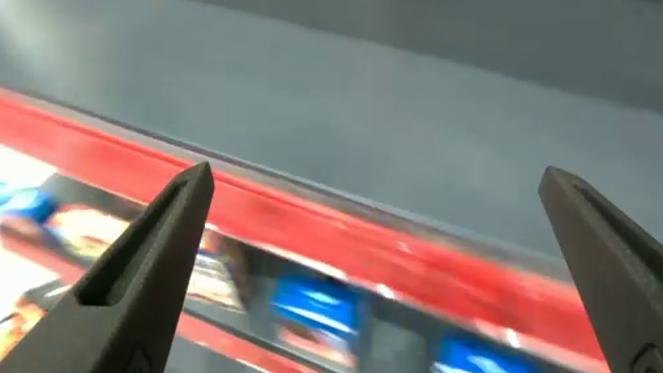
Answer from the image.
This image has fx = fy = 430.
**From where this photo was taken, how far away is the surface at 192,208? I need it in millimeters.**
107 millimeters

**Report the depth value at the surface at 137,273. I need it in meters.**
0.084 meters

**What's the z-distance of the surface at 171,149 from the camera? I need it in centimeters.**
28.6 centimeters

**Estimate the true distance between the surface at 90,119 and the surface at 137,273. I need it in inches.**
10.3 inches

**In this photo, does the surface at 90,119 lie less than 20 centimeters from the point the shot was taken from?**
No

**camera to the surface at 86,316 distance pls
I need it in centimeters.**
7.4 centimeters

